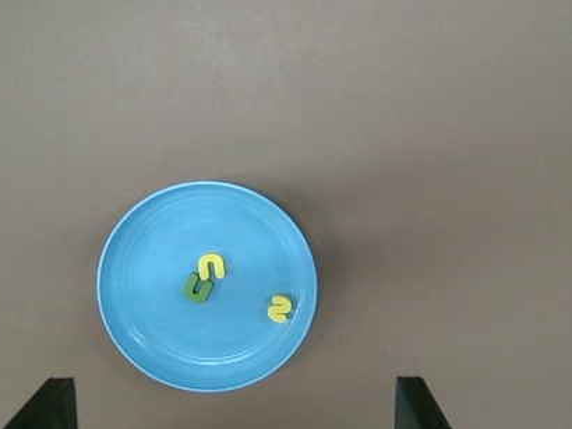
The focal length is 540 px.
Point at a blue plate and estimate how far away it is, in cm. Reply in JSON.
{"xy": [219, 344], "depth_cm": 51.5}
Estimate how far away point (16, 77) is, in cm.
47.9
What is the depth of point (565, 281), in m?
0.523
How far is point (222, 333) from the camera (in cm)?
51.4
